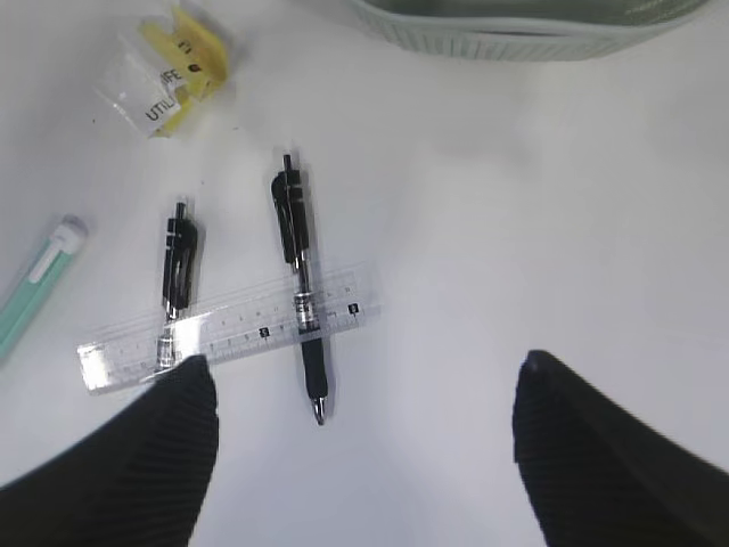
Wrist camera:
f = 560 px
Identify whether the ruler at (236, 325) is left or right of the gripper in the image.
Left
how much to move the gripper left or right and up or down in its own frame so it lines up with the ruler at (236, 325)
Left by 6.5 centimetres, down by 8.7 centimetres
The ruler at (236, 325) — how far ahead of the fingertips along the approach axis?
16.0 centimetres
